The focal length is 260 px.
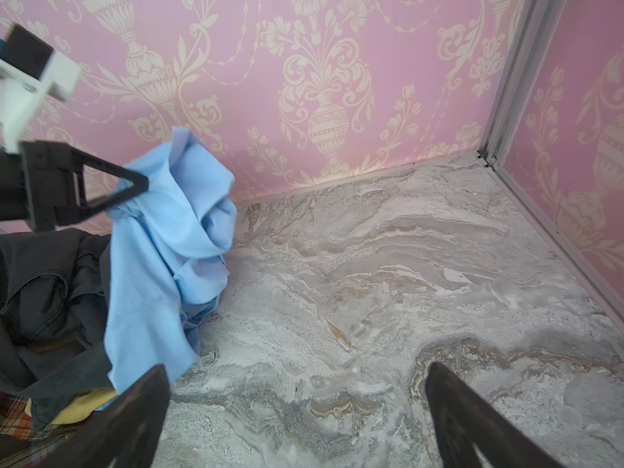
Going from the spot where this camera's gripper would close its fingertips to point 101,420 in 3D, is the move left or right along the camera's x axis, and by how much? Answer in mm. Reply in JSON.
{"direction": "left", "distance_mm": 47}

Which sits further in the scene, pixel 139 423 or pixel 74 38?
pixel 74 38

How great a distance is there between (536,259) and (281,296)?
0.373 meters

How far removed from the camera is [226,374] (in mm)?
371

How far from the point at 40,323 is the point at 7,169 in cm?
26.2

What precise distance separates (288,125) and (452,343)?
0.425m

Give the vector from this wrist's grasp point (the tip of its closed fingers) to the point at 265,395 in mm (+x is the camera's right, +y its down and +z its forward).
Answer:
(-54, 151, 252)

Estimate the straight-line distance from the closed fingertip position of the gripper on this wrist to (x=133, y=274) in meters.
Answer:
0.244

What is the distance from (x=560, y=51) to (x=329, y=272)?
0.457m

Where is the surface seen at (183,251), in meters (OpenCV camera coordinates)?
(-0.140, 0.018, 0.277)

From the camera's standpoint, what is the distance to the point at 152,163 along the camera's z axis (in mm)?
272

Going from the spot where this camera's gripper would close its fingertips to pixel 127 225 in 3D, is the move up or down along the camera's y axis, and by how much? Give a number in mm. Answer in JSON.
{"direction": "up", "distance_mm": 58}

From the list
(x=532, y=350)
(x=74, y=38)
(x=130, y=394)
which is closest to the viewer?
(x=130, y=394)

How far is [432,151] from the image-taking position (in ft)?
1.901

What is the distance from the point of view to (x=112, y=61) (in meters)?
0.397

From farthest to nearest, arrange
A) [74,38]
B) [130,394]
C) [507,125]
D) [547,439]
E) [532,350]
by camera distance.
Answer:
[507,125] → [74,38] → [532,350] → [547,439] → [130,394]

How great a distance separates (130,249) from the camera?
0.273 m

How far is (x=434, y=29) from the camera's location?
0.417 meters

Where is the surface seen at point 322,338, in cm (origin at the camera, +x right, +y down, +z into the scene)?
(1.4, 13.9, 37.9)

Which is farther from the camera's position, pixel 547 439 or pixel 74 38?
pixel 74 38

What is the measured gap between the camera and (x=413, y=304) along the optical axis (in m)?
0.386

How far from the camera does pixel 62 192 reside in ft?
0.673

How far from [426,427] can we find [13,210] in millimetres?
437

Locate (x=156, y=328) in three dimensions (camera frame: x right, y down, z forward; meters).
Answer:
(-0.160, 0.091, 0.261)

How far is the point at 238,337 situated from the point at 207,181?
234 millimetres

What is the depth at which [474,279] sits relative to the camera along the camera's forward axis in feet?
1.292
